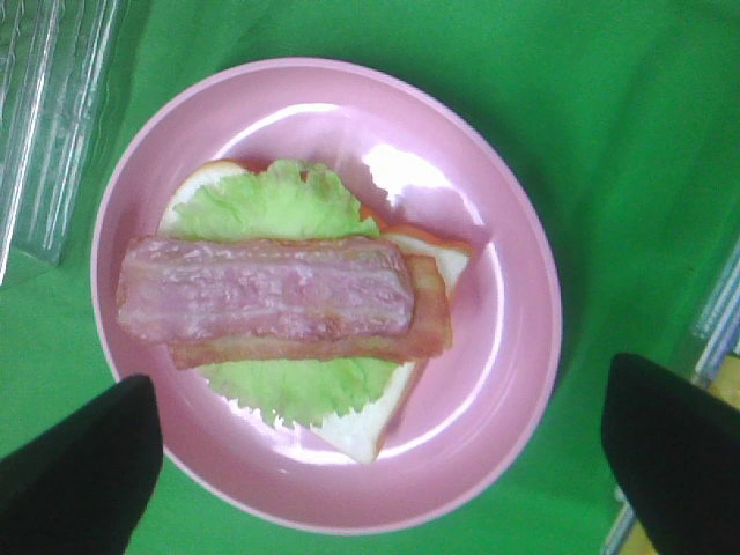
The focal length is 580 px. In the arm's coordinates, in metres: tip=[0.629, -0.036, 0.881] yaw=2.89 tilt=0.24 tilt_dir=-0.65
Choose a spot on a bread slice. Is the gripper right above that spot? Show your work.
Bread slice: at (355, 434)
Where the gripper would land: (427, 261)
Offset right in the picture ≈ -0.029 m
Offset up in the picture ≈ -0.081 m
Picture right, in the arm's axes = (cos(yaw), sin(yaw)) = (cos(2.89), sin(2.89)) = (-0.969, 0.249)
Picture up, in the arm's axes = (-sin(yaw), cos(yaw)) = (-0.249, -0.969)
Move = offset right × picture right + offset up × picture up = -0.029 × (-0.969, 0.249) + (-0.081) × (-0.249, -0.969) = (0.048, 0.071) m
Goal = tip + move = (0.629, -0.036) + (0.048, 0.071) = (0.677, 0.035) m
Length of the move = √(0.048² + 0.071²) = 0.086 m
Lined up (within 0.02 m)? 0.086 ≥ 0.02, so no
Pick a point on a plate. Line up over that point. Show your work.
Plate: at (414, 162)
Where the gripper would land: (427, 261)
Offset right in the picture ≈ -0.010 m
Offset up in the picture ≈ 0.036 m
Picture right, in the arm's axes = (cos(yaw), sin(yaw)) = (cos(2.89), sin(2.89)) = (-0.969, 0.249)
Picture up, in the arm's axes = (-sin(yaw), cos(yaw)) = (-0.249, -0.969)
Move = offset right × picture right + offset up × picture up = -0.010 × (-0.969, 0.249) + 0.036 × (-0.249, -0.969) = (0.001, -0.037) m
Goal = tip + move = (0.629, -0.036) + (0.001, -0.037) = (0.630, -0.073) m
Length of the move = √(0.001² + (-0.037)²) = 0.037 m
Lined up before the move (within 0.02 m)? 0.037 ≥ 0.02, so no
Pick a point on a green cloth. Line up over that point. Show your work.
Green cloth: at (605, 98)
Where the gripper would land: (427, 261)
Offset right in the picture ≈ 0.062 m
Offset up in the picture ≈ 0.063 m
Picture right, in the arm's axes = (cos(yaw), sin(yaw)) = (cos(2.89), sin(2.89)) = (-0.969, 0.249)
Picture up, in the arm's axes = (-sin(yaw), cos(yaw)) = (-0.249, -0.969)
Move = offset right × picture right + offset up × picture up = 0.062 × (-0.969, 0.249) + 0.063 × (-0.249, -0.969) = (-0.076, -0.046) m
Goal = tip + move = (0.629, -0.036) + (-0.076, -0.046) = (0.553, -0.082) m
Length of the move = √((-0.076)² + (-0.046)²) = 0.089 m
Lined up before the move (within 0.02 m)? 0.089 ≥ 0.02, so no
